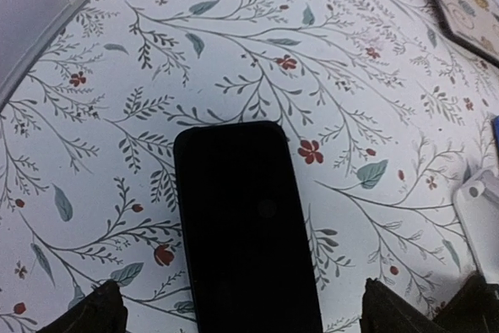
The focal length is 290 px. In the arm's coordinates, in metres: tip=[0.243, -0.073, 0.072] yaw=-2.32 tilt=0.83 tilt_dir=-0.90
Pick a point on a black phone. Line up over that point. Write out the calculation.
Black phone: pixel (246, 239)
Spot straight below the gripper: (226, 287)
Offset right in the picture ~ 0.012 m
Offset up in the picture ~ 0.027 m
Picture right, in the arm's axes = (cos(yaw), sin(yaw)) = (cos(-2.32), sin(-2.32)) = (-0.681, -0.732)
Picture up, in the arm's axes = (-sin(yaw), cos(yaw)) = (0.732, -0.681)
Move = offset right * picture right + offset up * picture up = 0.012 * (-0.681, -0.732) + 0.027 * (0.732, -0.681) = (0.012, -0.027) m
Target = tip + move = (0.243, -0.073) + (0.012, -0.027) = (0.255, -0.100) m
Distance to move = sqrt(0.012**2 + (-0.027)**2) = 0.030 m
Already lined up (within 0.02 m)? 0.030 >= 0.02, so no
